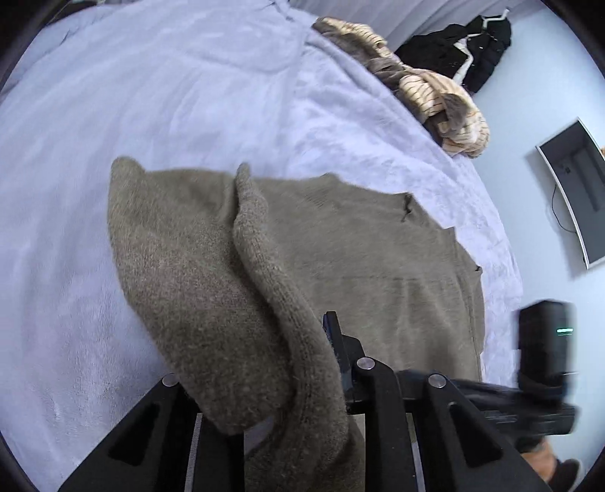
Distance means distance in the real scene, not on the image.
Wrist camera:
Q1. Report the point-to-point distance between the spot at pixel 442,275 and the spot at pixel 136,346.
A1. 14.0 inches

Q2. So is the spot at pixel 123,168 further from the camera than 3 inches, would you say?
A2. Yes

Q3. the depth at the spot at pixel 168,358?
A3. 2.4 inches

